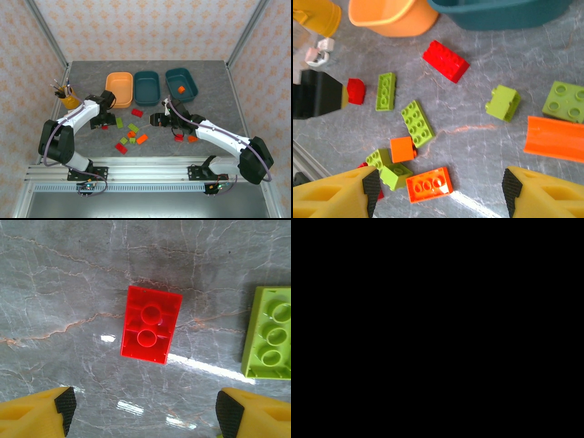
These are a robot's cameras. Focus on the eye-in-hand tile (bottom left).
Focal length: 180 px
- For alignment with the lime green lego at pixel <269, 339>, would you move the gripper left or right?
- Right.
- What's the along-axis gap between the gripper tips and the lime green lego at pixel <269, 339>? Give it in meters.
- Approx. 0.04 meters.
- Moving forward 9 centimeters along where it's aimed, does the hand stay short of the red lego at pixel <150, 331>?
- Nope.
